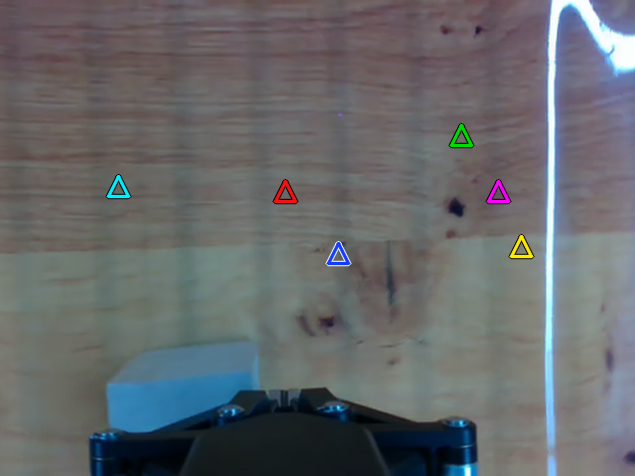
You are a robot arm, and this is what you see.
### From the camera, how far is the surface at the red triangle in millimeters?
Approx. 308 millimeters.

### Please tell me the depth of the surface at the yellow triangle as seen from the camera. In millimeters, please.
Approx. 324 millimeters.

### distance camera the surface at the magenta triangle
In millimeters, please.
Approx. 322 millimeters.

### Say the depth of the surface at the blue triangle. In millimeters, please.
Approx. 312 millimeters.

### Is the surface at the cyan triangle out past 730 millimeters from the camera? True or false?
False.

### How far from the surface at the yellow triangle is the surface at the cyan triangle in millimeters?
Approx. 212 millimeters.

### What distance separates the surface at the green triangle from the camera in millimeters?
Approx. 318 millimeters.

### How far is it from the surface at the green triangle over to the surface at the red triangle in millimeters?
Approx. 97 millimeters.

